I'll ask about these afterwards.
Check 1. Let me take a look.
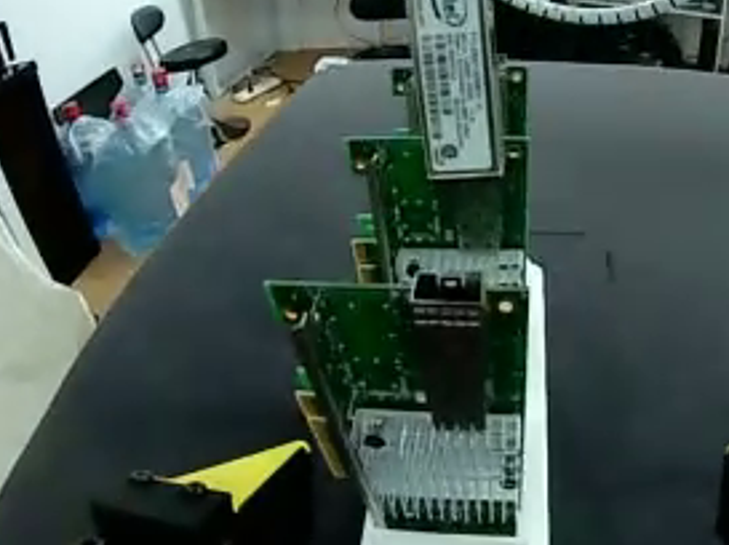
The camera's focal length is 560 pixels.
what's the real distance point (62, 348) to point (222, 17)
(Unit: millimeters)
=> The distance is about 2459 mm.
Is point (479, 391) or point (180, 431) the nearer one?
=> Point (479, 391), by the look of it.
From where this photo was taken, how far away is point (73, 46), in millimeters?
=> It's 1975 mm away.
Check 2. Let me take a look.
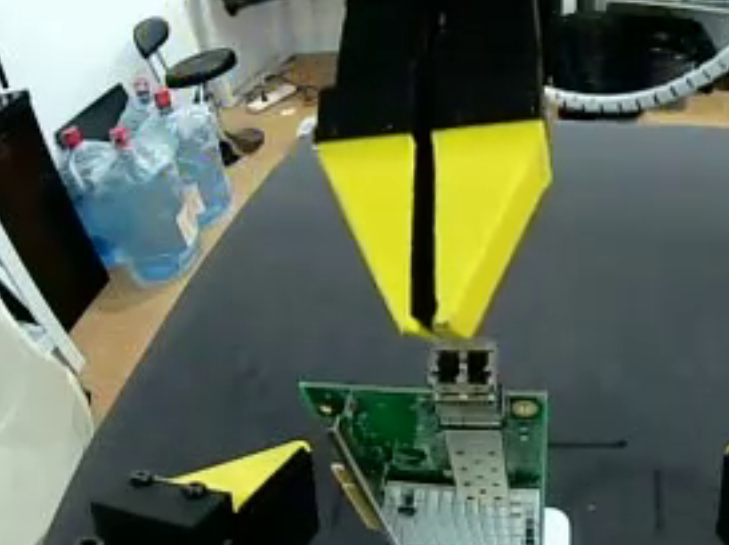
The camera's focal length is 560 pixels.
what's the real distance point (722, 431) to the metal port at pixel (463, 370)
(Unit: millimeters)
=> I'd say 213 mm.
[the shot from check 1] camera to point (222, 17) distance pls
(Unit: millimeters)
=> Close to 2825 mm.
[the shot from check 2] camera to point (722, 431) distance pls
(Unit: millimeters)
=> Around 249 mm.
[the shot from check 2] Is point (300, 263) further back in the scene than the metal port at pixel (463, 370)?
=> yes
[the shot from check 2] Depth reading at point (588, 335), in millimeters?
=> The camera is 324 mm from point (588, 335).
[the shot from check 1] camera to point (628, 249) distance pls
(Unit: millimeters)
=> Looks like 351 mm.
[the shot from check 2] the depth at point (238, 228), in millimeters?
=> Roughly 496 mm.
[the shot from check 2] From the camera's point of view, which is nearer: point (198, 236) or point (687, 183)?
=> Point (687, 183), it seems.
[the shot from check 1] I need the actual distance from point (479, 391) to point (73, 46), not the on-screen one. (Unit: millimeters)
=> 2423 mm or so.
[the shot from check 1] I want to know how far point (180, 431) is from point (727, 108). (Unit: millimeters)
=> It's about 604 mm.
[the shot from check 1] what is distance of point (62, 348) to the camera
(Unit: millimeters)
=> Somewhere near 897 mm.
